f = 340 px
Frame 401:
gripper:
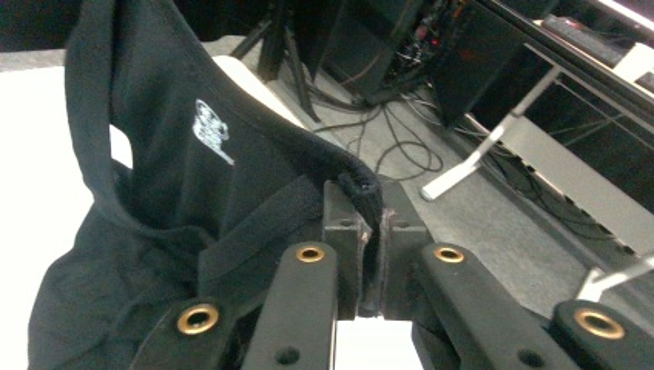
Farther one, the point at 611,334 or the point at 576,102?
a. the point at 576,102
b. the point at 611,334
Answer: a. the point at 576,102
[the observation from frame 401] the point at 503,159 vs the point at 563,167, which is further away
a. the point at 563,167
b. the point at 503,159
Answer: b. the point at 503,159
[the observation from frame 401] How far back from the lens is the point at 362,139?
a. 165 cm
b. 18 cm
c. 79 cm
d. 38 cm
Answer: a. 165 cm
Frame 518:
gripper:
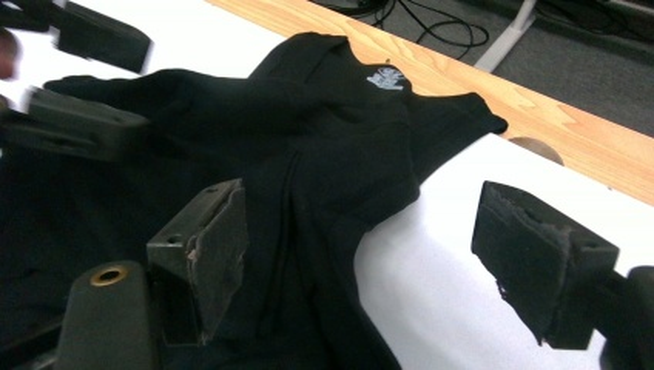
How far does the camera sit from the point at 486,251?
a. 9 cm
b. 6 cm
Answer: a. 9 cm
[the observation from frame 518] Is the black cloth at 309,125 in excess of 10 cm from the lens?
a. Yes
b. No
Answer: a. Yes
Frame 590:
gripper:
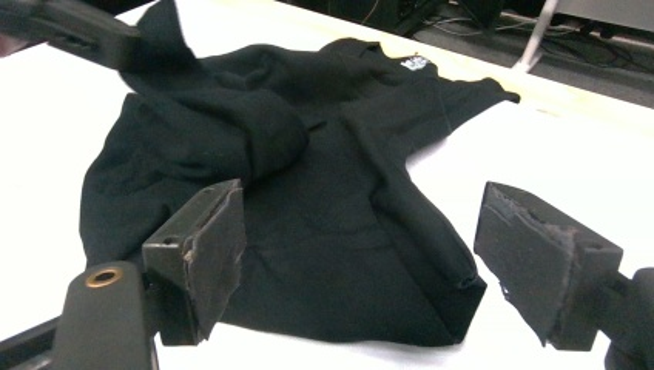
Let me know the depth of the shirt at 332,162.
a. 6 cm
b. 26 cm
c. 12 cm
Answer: b. 26 cm
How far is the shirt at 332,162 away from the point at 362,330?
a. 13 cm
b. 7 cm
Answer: a. 13 cm
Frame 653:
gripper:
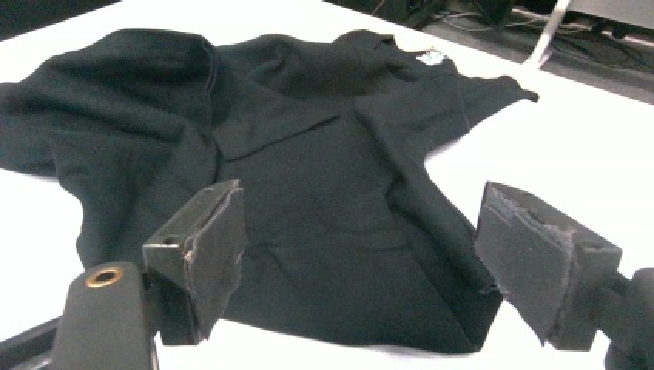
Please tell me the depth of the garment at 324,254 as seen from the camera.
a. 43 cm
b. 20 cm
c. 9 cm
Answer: b. 20 cm
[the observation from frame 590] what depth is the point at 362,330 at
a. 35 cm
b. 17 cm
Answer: b. 17 cm
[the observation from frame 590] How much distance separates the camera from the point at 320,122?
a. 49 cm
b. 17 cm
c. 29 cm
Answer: c. 29 cm
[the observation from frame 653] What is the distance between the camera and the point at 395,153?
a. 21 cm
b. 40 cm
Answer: a. 21 cm
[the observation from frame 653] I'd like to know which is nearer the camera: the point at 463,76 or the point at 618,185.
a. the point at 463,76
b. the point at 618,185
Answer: b. the point at 618,185
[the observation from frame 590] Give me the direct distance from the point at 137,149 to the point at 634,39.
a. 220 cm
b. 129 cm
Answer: a. 220 cm
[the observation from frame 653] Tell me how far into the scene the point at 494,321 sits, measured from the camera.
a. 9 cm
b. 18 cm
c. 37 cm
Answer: b. 18 cm
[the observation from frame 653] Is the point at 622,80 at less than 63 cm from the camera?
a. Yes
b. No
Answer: b. No
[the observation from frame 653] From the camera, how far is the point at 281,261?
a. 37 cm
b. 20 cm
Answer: b. 20 cm
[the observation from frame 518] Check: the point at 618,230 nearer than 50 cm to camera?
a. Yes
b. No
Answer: a. Yes
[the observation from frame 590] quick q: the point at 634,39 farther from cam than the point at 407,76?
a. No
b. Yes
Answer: b. Yes
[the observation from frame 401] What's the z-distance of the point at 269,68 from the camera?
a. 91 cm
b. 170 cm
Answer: b. 170 cm
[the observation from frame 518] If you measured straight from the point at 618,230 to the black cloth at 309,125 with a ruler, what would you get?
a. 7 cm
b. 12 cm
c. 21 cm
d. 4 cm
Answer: c. 21 cm
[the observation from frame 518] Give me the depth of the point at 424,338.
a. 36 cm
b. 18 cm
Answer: b. 18 cm
